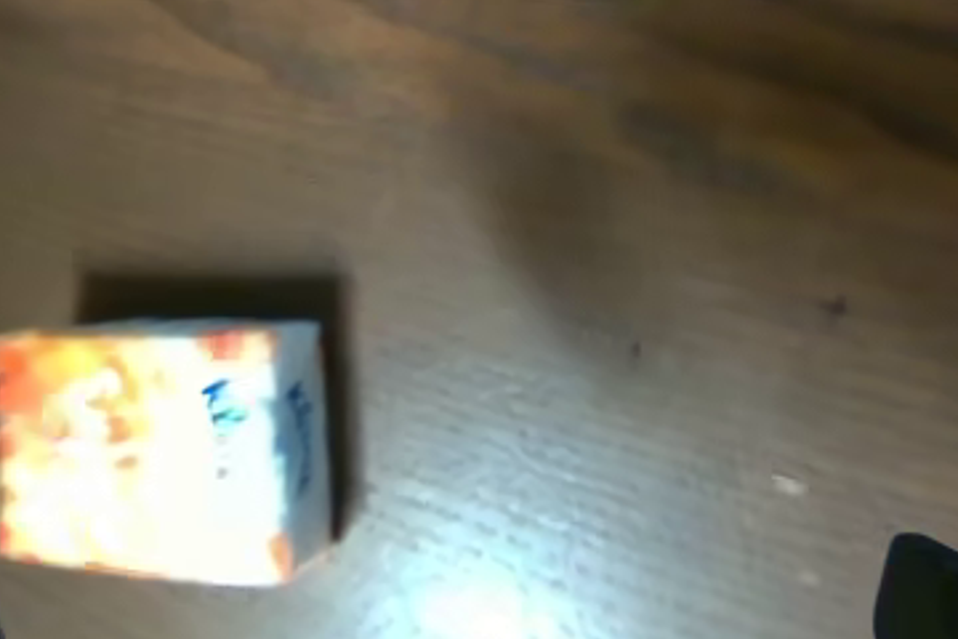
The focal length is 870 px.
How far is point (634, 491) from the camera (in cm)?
17.5
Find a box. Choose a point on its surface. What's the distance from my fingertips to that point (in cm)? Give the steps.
Where the fingertips would meet: at (416, 633), depth ~ 9.5 cm
Box: at (163, 451), depth ~ 17.5 cm
Forward = object depth - fingertip depth = 17.5 - 9.5 = 8.0 cm
Right of the fingertips ~ -5.1 cm
Down from the fingertips ~ -0.7 cm
Distance = sqrt(forward**2 + right**2 + down**2) = sqrt(8.0**2 + (-5.1)**2 + (-0.7)**2) = 9.5 cm
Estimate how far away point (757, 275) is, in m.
0.165
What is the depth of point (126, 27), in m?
0.208
